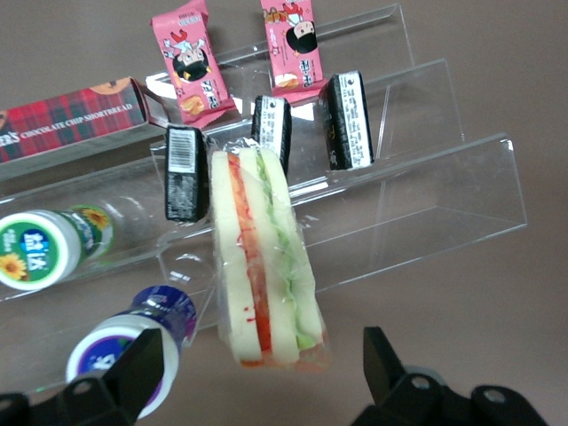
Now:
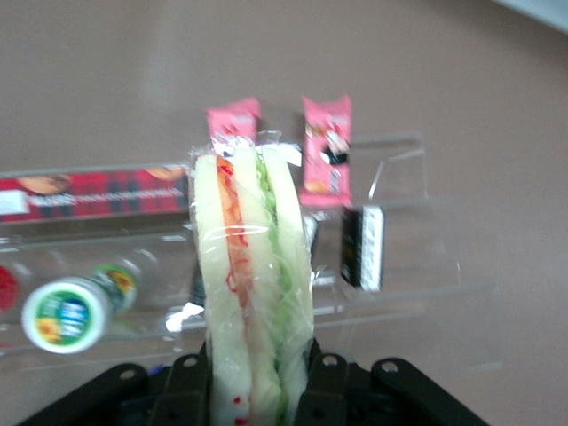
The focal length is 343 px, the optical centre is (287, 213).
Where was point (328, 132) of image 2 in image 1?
[289, 16]
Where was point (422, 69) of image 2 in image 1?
out of view
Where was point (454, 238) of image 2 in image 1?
[455, 119]
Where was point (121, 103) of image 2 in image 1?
[59, 40]
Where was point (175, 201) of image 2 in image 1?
[132, 118]
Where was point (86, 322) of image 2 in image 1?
[52, 253]
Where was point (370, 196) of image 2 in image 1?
hidden
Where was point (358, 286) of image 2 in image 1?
[349, 167]
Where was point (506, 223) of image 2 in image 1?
[510, 92]
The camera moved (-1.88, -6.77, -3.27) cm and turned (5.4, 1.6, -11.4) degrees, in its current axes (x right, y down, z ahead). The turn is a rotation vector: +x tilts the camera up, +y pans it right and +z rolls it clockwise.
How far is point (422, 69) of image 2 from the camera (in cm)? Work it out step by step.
Match in image 1: out of view, so can't triangulate
Depth by eye ≈ 45.7 cm
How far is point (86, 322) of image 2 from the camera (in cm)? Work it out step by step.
Match in image 1: (52, 253)
Lens distortion: small
Corrected for the turn = (52, 253) rotated by (-5.4, -1.6, 11.4) degrees = (29, 237)
Disparity in y = 237 - 322 = -85 px
Pixels from centre = 237 - 213 = 24 px
Depth = (focal length * move down - pixels from centre * move ahead) / disparity = (343 * (-6.77) - 24 * (-3.27)) / (-85) = (-2322.11 - (-78.48)) / (-85) = -2243.63 / (-85) = 26.4 cm
